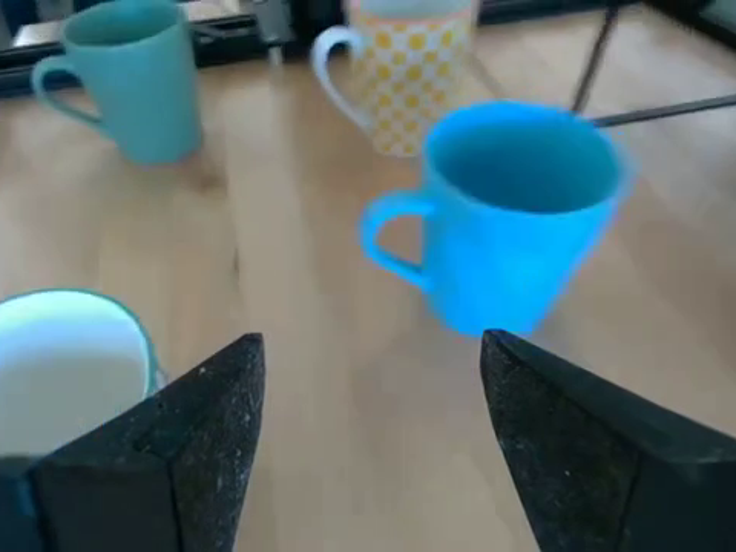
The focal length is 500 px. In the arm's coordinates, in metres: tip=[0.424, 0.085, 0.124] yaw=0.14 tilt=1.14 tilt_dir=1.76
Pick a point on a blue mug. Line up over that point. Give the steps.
Blue mug: at (496, 186)
Spot straight below the gripper: (380, 549)
Gap right in the image ≈ 0.078 m
Gap up in the image ≈ 0.165 m
Image right, in the arm's axes = (cos(yaw), sin(yaw)) = (cos(0.14), sin(0.14)) = (0.990, 0.140)
Image up, in the arm's axes = (-sin(yaw), cos(yaw)) = (-0.140, 0.990)
Move = gap right · image right + gap up · image up = 0.078 · (0.990, 0.140) + 0.165 · (-0.140, 0.990) = (0.054, 0.174) m
Goal = tip + move = (0.424, 0.085) + (0.054, 0.174) = (0.478, 0.259) m
Length of the move = √(0.054² + 0.174²) = 0.182 m
Already lined up (within 0.02 m)? 0.182 ≥ 0.02, so no
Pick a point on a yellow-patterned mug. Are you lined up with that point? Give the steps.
Yellow-patterned mug: at (407, 48)
Spot straight below the gripper: (380, 549)
Gap right in the image ≈ 0.040 m
Gap up in the image ≈ 0.259 m
Image right, in the arm's axes = (cos(yaw), sin(yaw)) = (cos(0.14), sin(0.14)) = (0.990, 0.140)
Image up, in the arm's axes = (-sin(yaw), cos(yaw)) = (-0.140, 0.990)
Move = gap right · image right + gap up · image up = 0.040 · (0.990, 0.140) + 0.259 · (-0.140, 0.990) = (0.003, 0.262) m
Goal = tip + move = (0.424, 0.085) + (0.003, 0.262) = (0.427, 0.347) m
Length of the move = √(0.003² + 0.262²) = 0.262 m
Lined up (within 0.02 m)? 0.262 ≥ 0.02, so no
